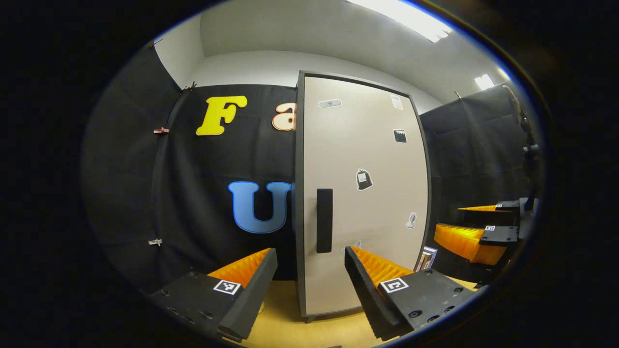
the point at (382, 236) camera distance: 32.0 cm
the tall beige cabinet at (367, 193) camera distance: 32.6 cm
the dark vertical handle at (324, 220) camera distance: 28.2 cm
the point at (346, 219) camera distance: 31.5 cm
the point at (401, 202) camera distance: 33.3 cm
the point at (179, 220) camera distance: 61.5 cm
